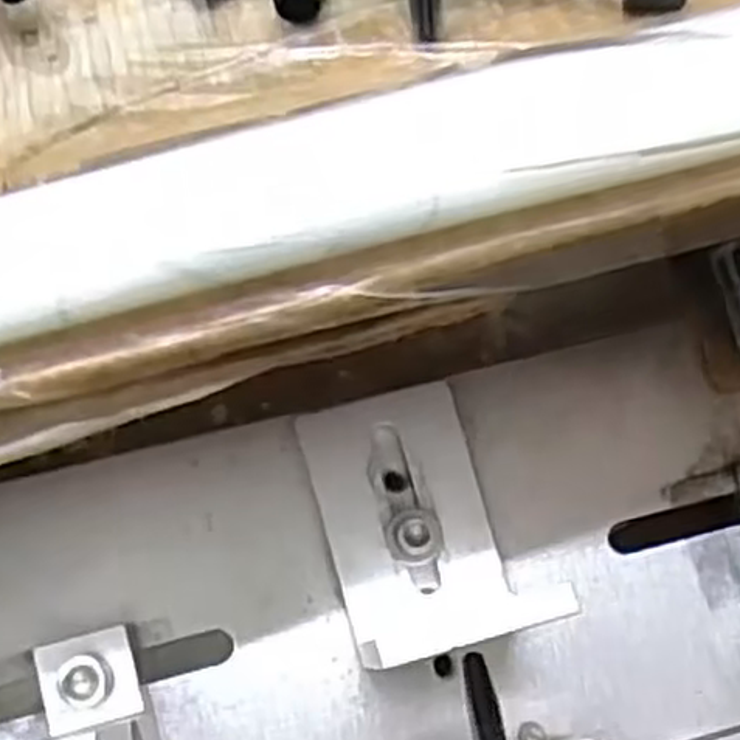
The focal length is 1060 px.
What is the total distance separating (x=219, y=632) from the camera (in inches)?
9.38

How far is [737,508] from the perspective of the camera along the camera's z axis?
255 mm

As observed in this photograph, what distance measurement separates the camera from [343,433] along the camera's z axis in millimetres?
246

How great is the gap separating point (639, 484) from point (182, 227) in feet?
0.437

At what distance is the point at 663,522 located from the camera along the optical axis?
0.251 m

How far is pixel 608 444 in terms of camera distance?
0.254m

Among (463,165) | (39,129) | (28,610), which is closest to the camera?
(463,165)

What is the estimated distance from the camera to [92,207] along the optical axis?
6.91 inches

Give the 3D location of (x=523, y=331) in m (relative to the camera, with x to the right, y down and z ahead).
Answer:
(0.041, -0.010, 0.286)

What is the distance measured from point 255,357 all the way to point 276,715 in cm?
9.5

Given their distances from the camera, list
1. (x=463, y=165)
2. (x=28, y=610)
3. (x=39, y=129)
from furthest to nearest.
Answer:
(x=28, y=610), (x=39, y=129), (x=463, y=165)

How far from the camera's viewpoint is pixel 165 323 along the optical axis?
0.176 meters

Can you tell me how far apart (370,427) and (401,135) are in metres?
0.087

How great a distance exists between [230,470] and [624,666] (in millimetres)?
102

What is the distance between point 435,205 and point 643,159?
1.39 inches

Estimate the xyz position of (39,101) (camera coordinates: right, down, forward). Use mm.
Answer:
(-63, -51, 205)

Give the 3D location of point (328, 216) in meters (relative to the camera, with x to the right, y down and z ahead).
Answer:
(-0.007, -0.025, 0.174)

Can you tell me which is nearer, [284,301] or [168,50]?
[284,301]

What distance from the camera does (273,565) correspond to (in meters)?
0.242

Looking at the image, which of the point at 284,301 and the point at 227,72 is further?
the point at 227,72

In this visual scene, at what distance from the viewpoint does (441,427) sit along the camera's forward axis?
0.814 feet

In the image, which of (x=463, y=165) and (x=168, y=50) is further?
(x=168, y=50)

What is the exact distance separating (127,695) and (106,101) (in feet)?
0.397
